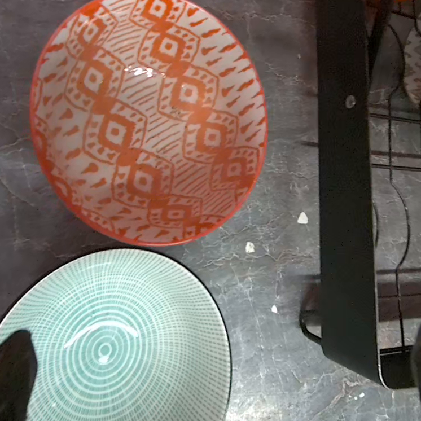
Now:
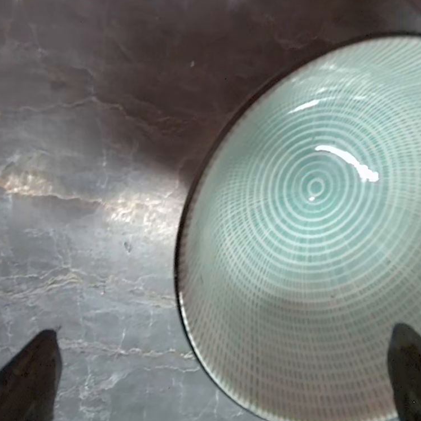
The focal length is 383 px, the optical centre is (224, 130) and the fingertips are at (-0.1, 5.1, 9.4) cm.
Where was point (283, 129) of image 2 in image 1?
[65, 318]
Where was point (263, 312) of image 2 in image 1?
out of view
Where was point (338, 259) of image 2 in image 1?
[135, 399]
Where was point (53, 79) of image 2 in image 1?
out of view
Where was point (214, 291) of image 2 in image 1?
out of view
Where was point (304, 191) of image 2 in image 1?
[96, 356]
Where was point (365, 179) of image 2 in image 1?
[139, 330]
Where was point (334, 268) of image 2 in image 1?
[134, 408]
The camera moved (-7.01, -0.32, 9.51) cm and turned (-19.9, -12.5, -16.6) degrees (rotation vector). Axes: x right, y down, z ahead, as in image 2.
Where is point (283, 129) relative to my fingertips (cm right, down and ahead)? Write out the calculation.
Same point in image 1: (65, 318)
Lens distortion: small
Without the rotation = (65, 318) rotated by (19.9, 12.5, 16.6) degrees = (142, 133)
Parallax in x = 142 - 283 = -141 px
Pixels from centre = 142 - 224 = -82 px
Depth = (focal length * move right - pixels from centre * move ahead) / parallax = (383 * (-7.01) - (-82) * 9.51) / (-141) = (-2684.83 - (-779.82)) / (-141) = -1905.01 / (-141) = 13.5 cm
Right of the camera = (x - centre x) * depth / focal length = (283 - 224) * 13.5 / 383 = 2.1 cm
Down from the camera = (y - centre y) * depth / focal length = (129 - 130) * 13.5 / 383 = 0.0 cm
From the fingertips = (right, down, depth) - fingertips = (2.1, 0.0, 13.5) - (-0.1, 5.1, 9.4) = (2.2, -5.1, 4.1) cm
If I closed now, would that point be between the fingertips? no
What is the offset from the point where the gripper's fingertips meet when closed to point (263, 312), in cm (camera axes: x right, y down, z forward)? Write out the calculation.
Same point in image 1: out of view, so can't triangulate
Estimated depth ≈ 13.7 cm
Right of the camera ≈ 1.4 cm
Down from the camera ≈ 6.1 cm
From the fingertips = (right, down, depth) - fingertips = (1.4, 6.1, 13.7) - (-0.1, 5.1, 9.4) = (1.5, 1.0, 4.3) cm
If I closed now, would that point be between the fingertips? no
